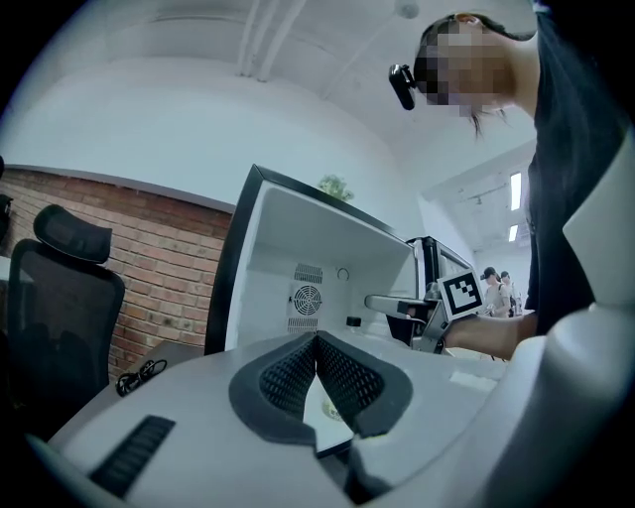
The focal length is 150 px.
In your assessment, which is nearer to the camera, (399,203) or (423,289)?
(423,289)

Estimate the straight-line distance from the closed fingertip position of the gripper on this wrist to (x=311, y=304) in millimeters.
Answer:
309

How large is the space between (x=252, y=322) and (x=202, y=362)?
31.8 centimetres

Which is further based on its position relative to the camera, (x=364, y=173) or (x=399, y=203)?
(x=399, y=203)

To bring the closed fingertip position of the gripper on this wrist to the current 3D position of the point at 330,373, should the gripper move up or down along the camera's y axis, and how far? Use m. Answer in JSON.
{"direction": "down", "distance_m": 0.020}

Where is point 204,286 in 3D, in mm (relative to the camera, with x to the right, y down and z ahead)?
(-542, 153, 617)

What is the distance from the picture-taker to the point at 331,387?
7.5 cm

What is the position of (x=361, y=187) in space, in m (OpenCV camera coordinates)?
(0.359, -0.550, 1.131)

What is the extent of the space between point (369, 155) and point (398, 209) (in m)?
0.649

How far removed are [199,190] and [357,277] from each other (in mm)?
793

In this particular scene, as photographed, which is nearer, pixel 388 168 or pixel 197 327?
pixel 197 327

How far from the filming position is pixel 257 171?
0.619ft

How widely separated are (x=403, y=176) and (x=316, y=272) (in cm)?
177.7

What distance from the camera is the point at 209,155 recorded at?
61.3 centimetres

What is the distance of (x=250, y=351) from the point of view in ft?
0.227

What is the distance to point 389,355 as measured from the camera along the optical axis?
6.4cm

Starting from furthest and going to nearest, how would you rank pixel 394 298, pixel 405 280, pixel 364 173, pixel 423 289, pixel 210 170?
pixel 364 173
pixel 210 170
pixel 405 280
pixel 423 289
pixel 394 298

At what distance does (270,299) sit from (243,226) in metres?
0.250

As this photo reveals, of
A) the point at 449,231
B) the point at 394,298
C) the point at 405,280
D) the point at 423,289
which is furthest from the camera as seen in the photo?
the point at 449,231

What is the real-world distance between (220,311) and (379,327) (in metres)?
0.399

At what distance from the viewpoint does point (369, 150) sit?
54.70 inches

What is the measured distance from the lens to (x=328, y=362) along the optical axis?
0.266 ft

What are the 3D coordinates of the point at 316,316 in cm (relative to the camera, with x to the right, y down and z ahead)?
(-0.4, 17.9, 41.7)

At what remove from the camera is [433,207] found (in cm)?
144.6

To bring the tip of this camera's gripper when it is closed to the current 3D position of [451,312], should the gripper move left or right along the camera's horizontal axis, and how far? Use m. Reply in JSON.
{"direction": "right", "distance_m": 0.181}

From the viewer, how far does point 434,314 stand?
178mm

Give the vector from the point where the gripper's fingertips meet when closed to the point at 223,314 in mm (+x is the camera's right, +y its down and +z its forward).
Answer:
(-107, 10, 28)
